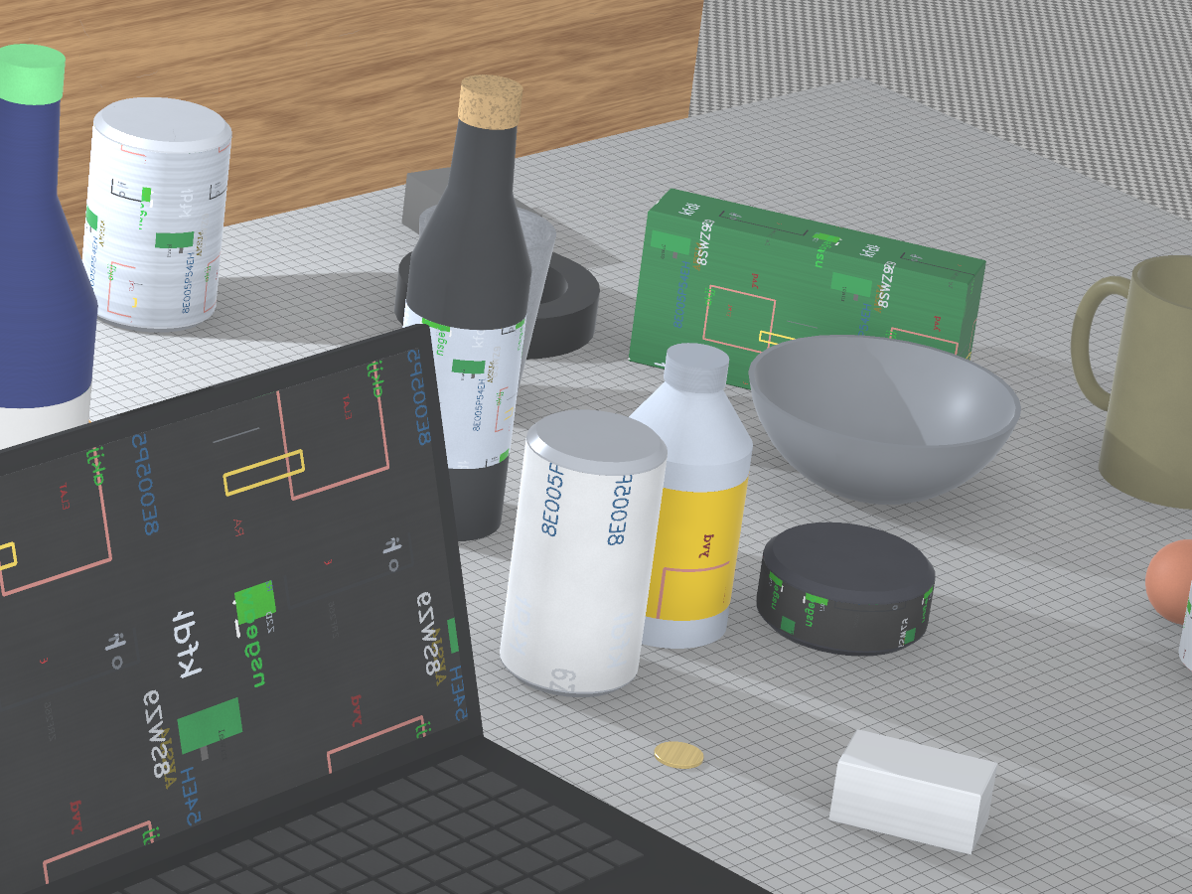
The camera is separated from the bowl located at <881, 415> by 8.5 feet.
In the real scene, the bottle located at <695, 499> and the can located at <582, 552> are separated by 0.3 feet, point to point.
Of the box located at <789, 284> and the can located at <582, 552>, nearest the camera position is the can.
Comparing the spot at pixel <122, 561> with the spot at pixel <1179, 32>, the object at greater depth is the spot at pixel <1179, 32>.
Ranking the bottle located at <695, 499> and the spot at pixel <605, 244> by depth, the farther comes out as the spot at pixel <605, 244>.
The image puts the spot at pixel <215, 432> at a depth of 6.8 feet.
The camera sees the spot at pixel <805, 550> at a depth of 7.8 feet.
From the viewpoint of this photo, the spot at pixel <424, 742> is 7.1 feet away.
